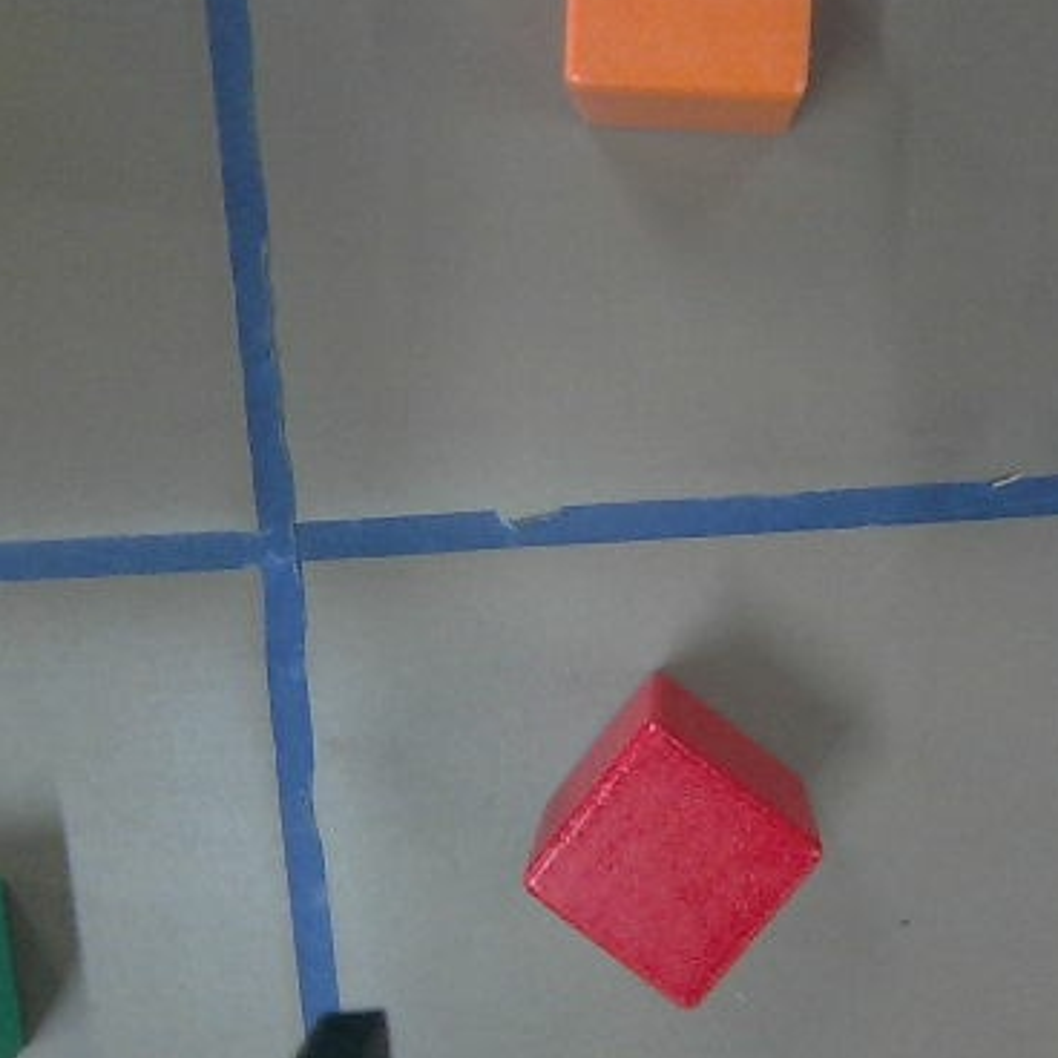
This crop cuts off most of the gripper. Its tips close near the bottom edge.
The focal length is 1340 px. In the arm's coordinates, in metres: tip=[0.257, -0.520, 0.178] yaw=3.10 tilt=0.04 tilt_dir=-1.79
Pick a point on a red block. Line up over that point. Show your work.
Red block: at (674, 846)
Spot straight below the gripper: (742, 763)
Error right in the image ~ -0.015 m
Error up in the image ~ -0.016 m
Image right, in the arm's axes = (cos(yaw), sin(yaw)) = (cos(3.10), sin(3.10)) = (-0.999, 0.042)
Image up, in the arm's axes = (-sin(yaw), cos(yaw)) = (-0.042, -0.999)
Move = error right * image right + error up * image up = -0.015 * (-0.999, 0.042) + (-0.016) * (-0.042, -0.999) = (0.016, 0.015) m
New position = tip + move = (0.257, -0.520) + (0.016, 0.015) = (0.273, -0.505) m
Length of the move = sqrt(0.016**2 + 0.015**2) = 0.022 m
Already lined up (within 0.02 m)? 0.022 >= 0.02, so no
